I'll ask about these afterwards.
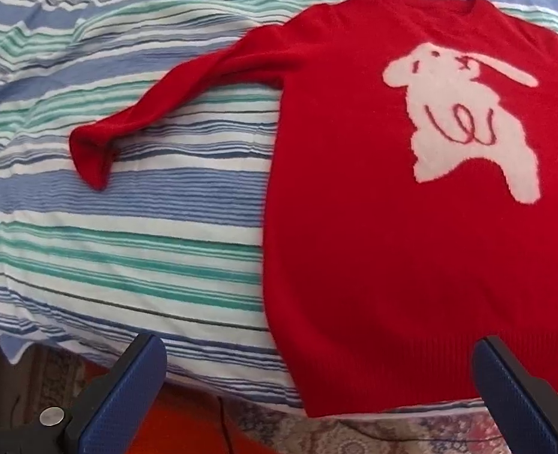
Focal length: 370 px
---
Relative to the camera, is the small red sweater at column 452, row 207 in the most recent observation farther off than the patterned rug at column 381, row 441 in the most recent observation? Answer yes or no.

No

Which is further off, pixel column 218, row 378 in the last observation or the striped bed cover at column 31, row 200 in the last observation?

The striped bed cover at column 31, row 200 in the last observation

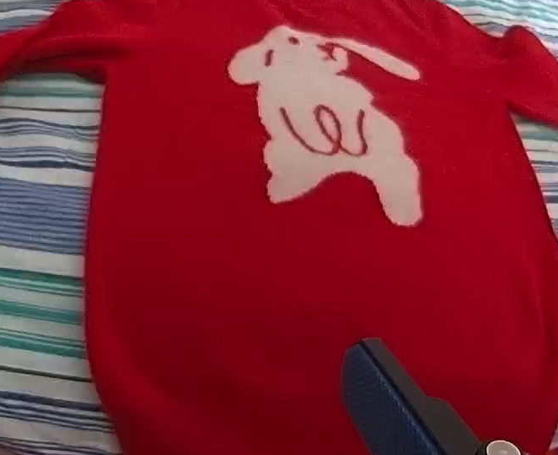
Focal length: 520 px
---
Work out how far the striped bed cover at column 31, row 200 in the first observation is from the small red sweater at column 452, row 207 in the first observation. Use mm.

414 millimeters

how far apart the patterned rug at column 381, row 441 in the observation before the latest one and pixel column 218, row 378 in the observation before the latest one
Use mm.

504 millimeters

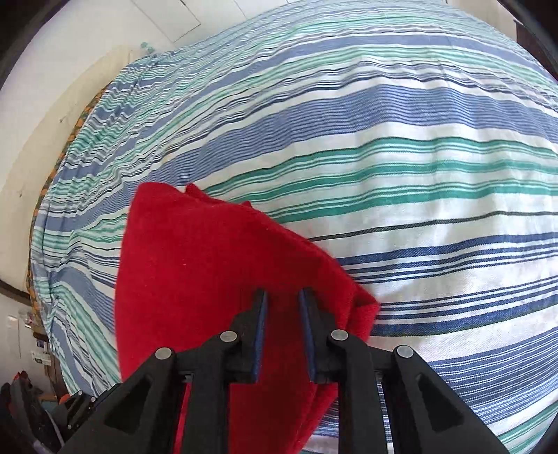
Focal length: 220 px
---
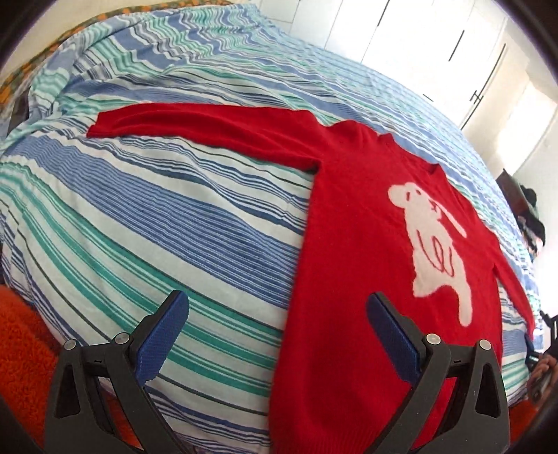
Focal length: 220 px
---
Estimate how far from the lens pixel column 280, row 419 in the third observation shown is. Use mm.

82 millimeters

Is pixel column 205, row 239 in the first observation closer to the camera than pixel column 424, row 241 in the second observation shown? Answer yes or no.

Yes

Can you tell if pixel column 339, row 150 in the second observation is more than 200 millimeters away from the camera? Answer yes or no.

Yes

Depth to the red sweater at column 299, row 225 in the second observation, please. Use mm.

342 millimeters

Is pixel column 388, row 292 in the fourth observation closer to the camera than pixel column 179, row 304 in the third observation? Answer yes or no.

No

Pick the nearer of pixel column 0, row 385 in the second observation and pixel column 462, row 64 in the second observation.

Pixel column 0, row 385 in the second observation

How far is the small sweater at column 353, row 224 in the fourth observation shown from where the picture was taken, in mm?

195 millimeters

